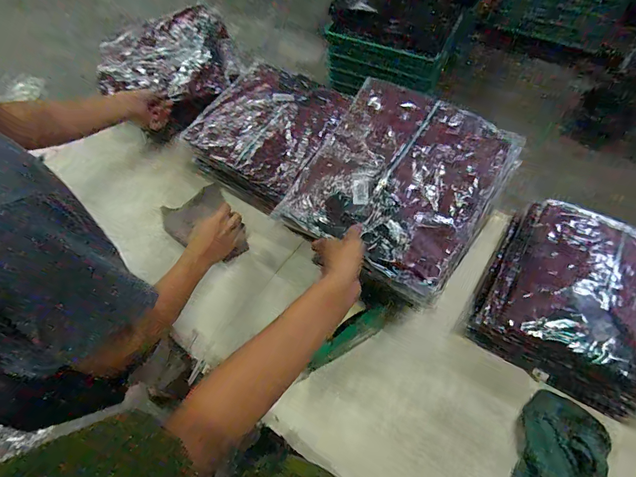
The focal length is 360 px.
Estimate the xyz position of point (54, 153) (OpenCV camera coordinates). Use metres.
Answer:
(-0.608, -0.197, 0.837)

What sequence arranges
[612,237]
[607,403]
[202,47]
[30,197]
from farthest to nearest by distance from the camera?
[202,47] → [612,237] → [607,403] → [30,197]

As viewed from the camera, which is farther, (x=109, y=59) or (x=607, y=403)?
(x=109, y=59)

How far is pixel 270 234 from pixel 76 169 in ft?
1.706

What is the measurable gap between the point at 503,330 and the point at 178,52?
1036mm

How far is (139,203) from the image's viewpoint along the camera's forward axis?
3.436ft

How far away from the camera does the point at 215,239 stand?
729mm

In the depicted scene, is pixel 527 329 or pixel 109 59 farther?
pixel 109 59

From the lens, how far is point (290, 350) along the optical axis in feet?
1.391

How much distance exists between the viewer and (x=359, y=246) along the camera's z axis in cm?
47.1

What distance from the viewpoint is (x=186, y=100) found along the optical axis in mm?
967

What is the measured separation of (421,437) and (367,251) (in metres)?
0.374

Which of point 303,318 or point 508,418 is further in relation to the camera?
point 508,418

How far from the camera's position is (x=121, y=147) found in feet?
3.096

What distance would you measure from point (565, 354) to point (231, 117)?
853 mm

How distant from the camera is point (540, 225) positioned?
0.731 metres

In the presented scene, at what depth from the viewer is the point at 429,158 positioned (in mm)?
606

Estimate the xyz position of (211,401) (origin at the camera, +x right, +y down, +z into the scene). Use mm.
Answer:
(-113, 172, 382)

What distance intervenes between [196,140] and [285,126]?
221mm

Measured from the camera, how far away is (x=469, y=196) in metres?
0.597

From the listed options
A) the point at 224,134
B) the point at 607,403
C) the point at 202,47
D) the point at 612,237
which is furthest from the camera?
the point at 202,47

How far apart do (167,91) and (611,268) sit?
1.072 m

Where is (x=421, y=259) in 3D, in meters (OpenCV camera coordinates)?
(0.161, 0.032, 0.561)
